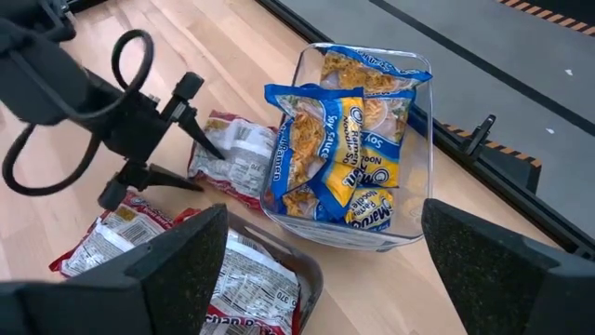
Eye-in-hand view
Range to the spot at pixel (x=545, y=92)? Round it. Spell it out.
Answer:
One hundred fifty-four centimetres.
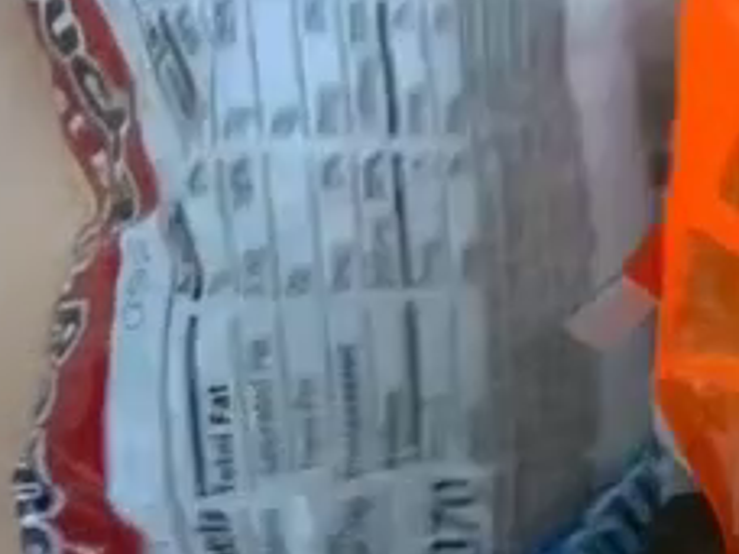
Range to the spot at pixel (x=516, y=221)? Round it. Spell it out.
Answer:
Twelve centimetres.
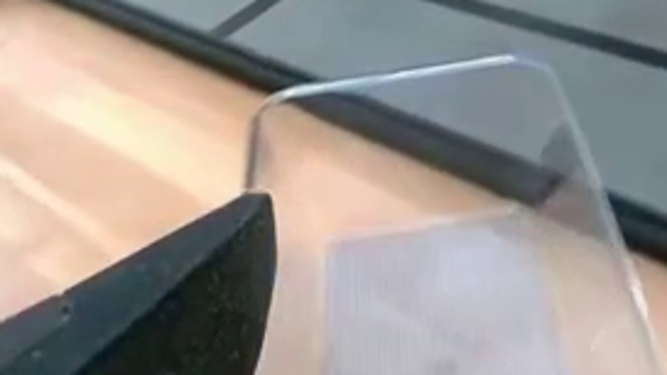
Range to the spot at pixel (x=116, y=55)? Round it. Spell it out.
Answer:
Sixty-eight centimetres.
